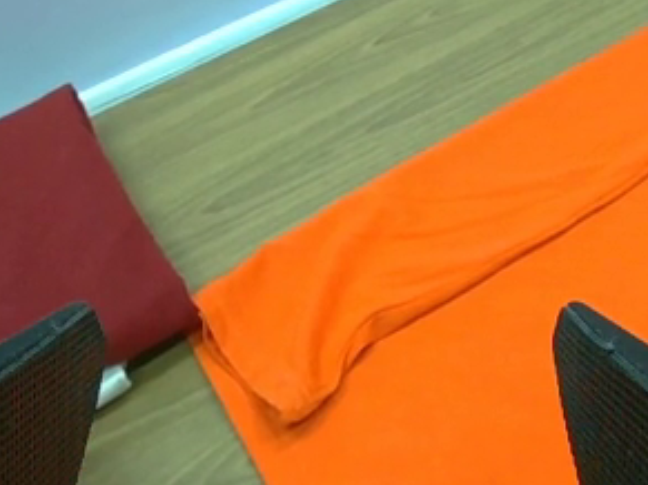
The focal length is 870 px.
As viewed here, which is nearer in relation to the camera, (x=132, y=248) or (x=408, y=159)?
(x=132, y=248)

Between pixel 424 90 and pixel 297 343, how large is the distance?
0.685 ft

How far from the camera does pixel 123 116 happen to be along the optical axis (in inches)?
24.46

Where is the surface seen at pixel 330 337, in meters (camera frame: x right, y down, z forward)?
(0.004, 0.048, 0.453)

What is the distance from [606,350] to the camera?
0.395 ft

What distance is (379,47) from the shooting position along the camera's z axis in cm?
60.5

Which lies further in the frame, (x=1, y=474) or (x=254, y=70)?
(x=254, y=70)

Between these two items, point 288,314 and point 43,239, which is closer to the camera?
point 288,314

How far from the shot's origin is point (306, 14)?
649 mm

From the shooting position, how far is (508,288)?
454 mm

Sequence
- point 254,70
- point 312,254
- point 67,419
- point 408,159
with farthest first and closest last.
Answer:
1. point 254,70
2. point 408,159
3. point 312,254
4. point 67,419

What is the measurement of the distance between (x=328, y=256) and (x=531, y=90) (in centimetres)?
17.7

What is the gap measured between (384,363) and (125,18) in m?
0.34

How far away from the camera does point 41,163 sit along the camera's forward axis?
0.54 m

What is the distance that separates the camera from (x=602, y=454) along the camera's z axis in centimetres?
12.3

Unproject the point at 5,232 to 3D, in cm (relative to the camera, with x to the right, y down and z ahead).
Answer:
(-18.2, -0.6, 50.6)

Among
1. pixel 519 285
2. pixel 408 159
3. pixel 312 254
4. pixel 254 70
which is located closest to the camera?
pixel 519 285

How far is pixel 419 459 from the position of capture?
40.8 centimetres

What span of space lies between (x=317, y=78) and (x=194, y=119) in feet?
0.29

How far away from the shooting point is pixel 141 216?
0.51 metres

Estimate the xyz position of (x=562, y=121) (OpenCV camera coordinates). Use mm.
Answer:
(143, -73, 516)

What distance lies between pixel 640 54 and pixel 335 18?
0.723 feet

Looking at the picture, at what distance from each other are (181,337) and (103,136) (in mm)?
193
